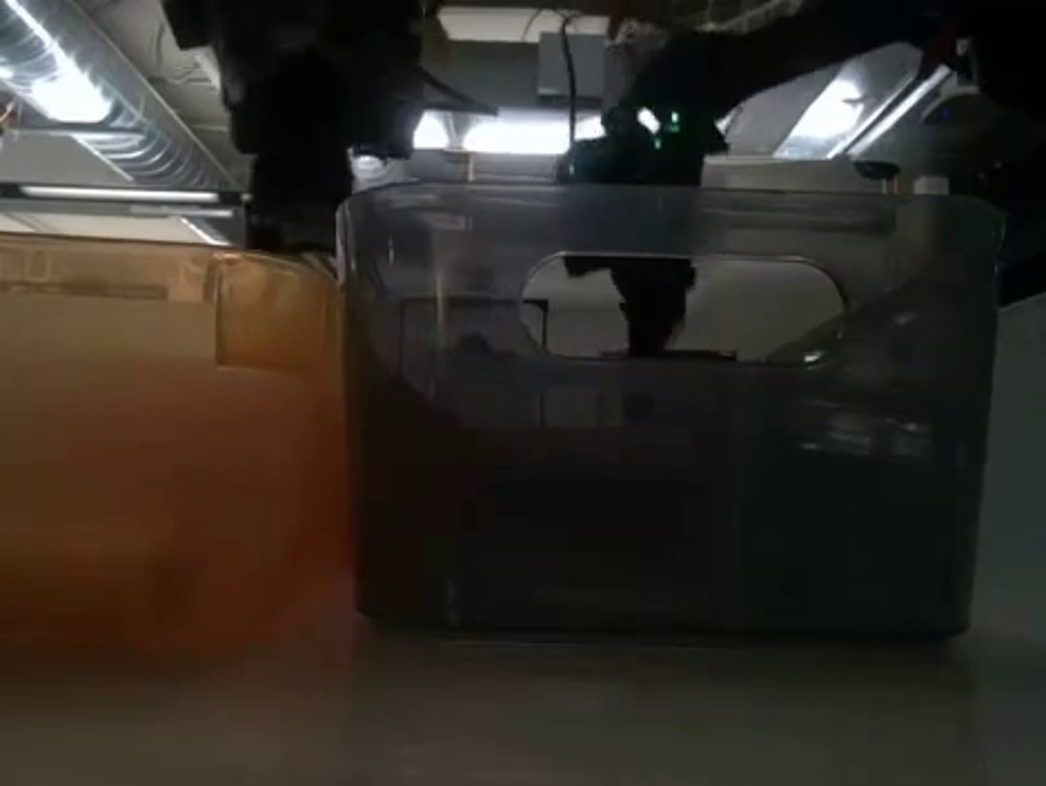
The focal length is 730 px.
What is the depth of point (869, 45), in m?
0.556
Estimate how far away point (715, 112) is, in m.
0.630
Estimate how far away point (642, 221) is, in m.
0.533
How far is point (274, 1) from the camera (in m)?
0.360
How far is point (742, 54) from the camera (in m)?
0.585
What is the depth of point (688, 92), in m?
0.597
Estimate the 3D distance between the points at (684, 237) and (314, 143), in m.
0.268
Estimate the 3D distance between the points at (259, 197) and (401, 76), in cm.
11.3
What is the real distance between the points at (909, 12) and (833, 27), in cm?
5.2
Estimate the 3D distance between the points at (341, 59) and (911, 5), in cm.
40.0
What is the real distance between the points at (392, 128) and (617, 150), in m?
0.253
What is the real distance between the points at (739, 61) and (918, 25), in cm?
12.7
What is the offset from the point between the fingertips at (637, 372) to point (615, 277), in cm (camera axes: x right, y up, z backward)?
-2.3, 7.4, 3.6
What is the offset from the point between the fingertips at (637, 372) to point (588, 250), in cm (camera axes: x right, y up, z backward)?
-4.1, 10.3, -0.1
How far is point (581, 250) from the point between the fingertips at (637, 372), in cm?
11.3
